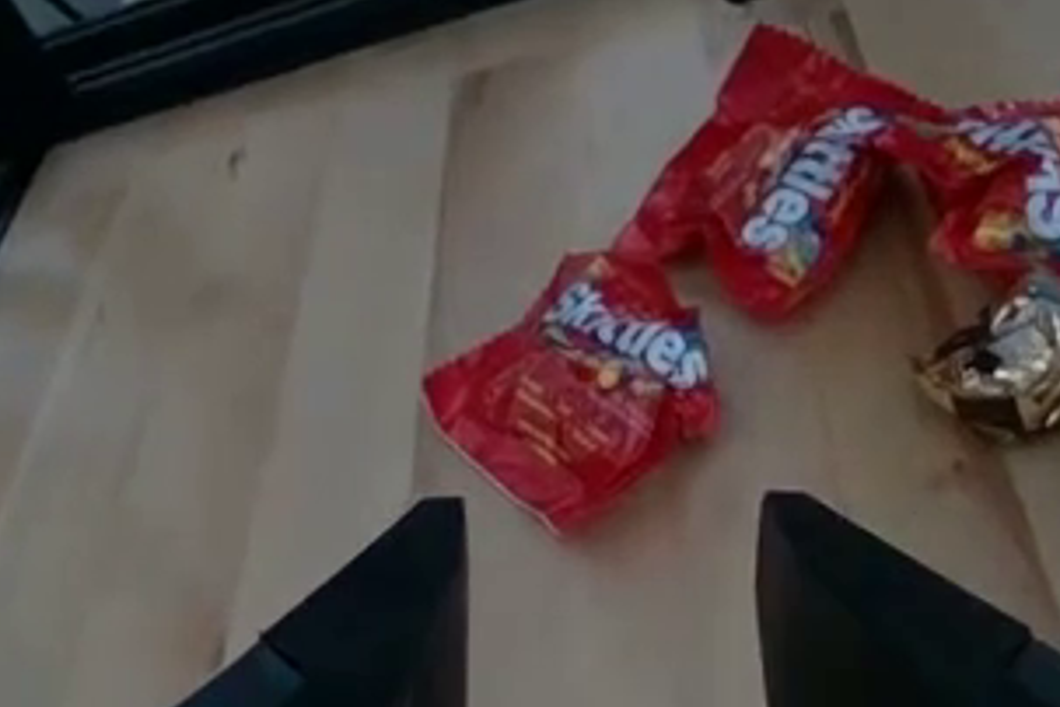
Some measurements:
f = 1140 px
Q: Suppose the picture is reflected across a vertical line. Would the gold-and-dark wrapper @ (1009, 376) then sit to the right or left of the red candy packet @ (564, 404)?
A: Left.
Q: Suppose the gold-and-dark wrapper moved straight down the image without any sideways drift. Would it end up in the left half of the frame?
A: No.
Q: Which would use up more space in a suitcase: the red candy packet @ (564, 404) or the gold-and-dark wrapper?
A: The red candy packet.
Q: Which of the gold-and-dark wrapper or the red candy packet @ (564, 404) would be the wrong answer to 'which is smaller in real life?'
A: The red candy packet.
